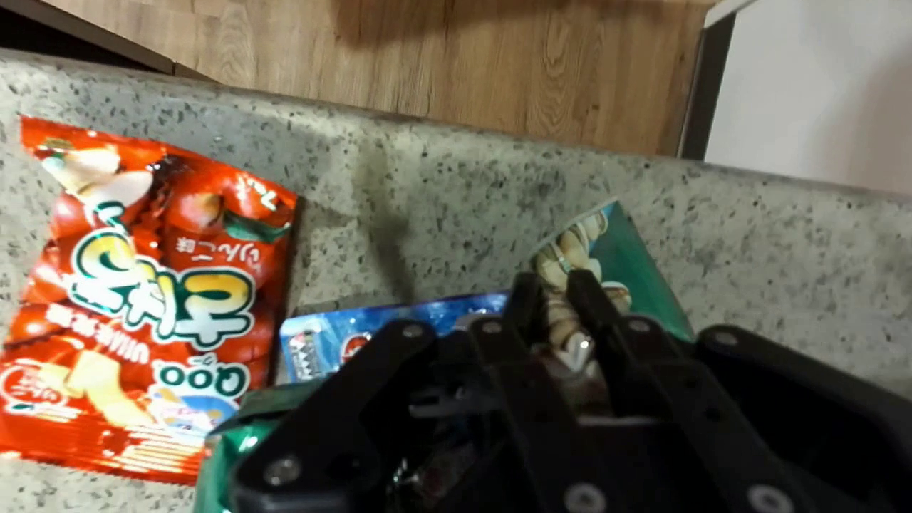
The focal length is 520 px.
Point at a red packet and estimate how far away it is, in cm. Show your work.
Pixel: (137, 344)
Edges: (120, 473), (161, 143)
Apparent span = √((161 - 120)² + (473 - 143)²) = 333 px
Actual span ≈ 13.5 cm
Depth = focal length · actual span / apparent span = 520 · 13.5 / 333 = 21.1 cm
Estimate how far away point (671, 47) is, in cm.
102.5
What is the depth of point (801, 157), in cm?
66.5
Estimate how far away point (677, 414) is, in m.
0.09
